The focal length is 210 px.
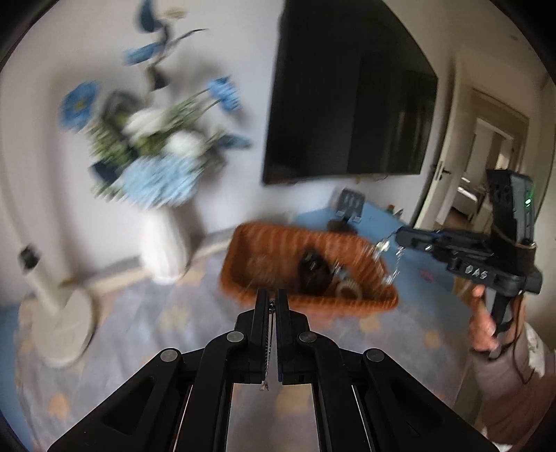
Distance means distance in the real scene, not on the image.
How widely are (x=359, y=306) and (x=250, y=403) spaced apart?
205 millimetres

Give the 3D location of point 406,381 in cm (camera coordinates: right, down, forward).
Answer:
(4.4, 4.7, 4.8)

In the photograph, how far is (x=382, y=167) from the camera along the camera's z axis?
58.1 centimetres

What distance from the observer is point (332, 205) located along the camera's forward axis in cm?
71.8

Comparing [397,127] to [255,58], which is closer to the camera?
[255,58]

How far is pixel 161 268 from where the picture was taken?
0.318 metres

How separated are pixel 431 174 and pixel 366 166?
1394 millimetres

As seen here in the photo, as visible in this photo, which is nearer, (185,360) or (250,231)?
(185,360)

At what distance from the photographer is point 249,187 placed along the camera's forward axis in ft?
1.560

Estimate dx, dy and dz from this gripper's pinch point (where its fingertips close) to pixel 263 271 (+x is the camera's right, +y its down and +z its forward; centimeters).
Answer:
(-1.8, 2.9, 27.0)

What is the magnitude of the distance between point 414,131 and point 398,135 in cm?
17.3

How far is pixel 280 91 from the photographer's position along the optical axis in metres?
0.279

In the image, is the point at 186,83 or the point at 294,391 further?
the point at 186,83

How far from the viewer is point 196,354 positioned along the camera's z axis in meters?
0.069

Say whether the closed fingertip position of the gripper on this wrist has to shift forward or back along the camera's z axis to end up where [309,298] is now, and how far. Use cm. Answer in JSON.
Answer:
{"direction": "forward", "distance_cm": 16.2}

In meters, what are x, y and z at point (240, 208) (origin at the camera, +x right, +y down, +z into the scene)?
(-0.076, -0.068, 0.495)

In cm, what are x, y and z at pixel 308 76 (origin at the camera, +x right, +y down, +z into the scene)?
(5.9, -27.0, 28.2)

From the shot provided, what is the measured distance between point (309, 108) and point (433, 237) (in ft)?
0.944

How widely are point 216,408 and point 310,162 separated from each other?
16.13 inches

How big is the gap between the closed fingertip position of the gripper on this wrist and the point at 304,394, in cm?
20.5

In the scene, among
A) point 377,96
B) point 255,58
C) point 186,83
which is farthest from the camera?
point 377,96

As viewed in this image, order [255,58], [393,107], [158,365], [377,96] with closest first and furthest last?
[158,365]
[255,58]
[377,96]
[393,107]

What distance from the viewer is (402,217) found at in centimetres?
144.5

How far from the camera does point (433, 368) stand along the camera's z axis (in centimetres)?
24.7

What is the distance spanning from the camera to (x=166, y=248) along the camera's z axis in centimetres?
30.5

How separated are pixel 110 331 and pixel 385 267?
0.496 meters

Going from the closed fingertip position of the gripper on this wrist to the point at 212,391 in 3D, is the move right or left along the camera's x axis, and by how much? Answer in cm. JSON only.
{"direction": "left", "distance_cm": 1.7}
